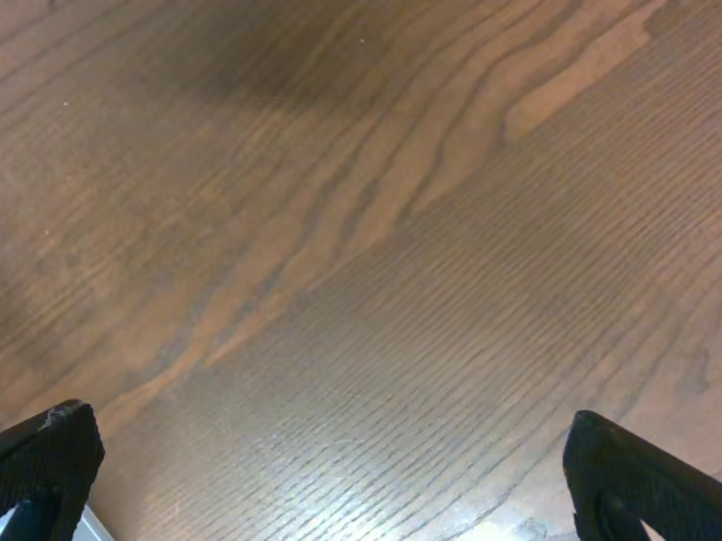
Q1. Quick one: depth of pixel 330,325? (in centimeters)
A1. Approximately 28.7 cm

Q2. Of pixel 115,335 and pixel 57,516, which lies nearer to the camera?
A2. Pixel 57,516

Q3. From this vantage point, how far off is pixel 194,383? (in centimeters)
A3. Approximately 28.5 cm

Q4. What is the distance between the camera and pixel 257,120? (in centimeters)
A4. Approximately 28.7 cm

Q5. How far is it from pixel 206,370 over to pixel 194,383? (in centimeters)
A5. Approximately 1.1 cm

